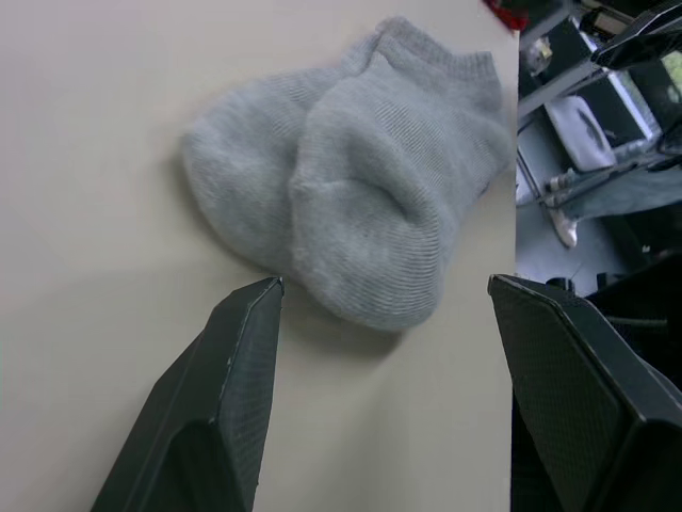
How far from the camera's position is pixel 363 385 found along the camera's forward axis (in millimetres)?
128

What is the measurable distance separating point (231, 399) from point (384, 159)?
8.1cm

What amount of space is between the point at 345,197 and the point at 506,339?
2.16 inches

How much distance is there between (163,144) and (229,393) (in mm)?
82

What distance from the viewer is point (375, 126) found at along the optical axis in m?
0.126

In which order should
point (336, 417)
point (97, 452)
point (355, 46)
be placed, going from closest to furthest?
point (97, 452) < point (336, 417) < point (355, 46)

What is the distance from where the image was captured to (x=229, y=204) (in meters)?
0.118

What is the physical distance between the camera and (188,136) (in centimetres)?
11.9

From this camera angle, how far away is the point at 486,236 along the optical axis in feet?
0.689

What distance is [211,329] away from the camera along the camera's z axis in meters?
0.073

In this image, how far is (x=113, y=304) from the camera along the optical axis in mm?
97

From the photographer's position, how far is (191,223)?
0.376ft

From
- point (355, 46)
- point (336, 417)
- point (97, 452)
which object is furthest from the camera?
point (355, 46)

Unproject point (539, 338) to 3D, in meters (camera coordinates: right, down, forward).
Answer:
(0.037, 0.016, 0.077)

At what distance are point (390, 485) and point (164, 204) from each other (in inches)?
4.00

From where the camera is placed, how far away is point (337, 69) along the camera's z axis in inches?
7.05

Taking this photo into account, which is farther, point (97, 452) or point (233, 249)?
point (233, 249)

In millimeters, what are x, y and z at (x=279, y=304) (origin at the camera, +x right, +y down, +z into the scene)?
(-15, 12, 104)

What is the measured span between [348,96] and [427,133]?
0.119 feet

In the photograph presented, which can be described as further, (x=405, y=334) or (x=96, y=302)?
(x=405, y=334)

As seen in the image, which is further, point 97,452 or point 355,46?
point 355,46

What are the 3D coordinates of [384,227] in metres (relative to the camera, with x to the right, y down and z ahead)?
(0.012, -0.008, 0.118)
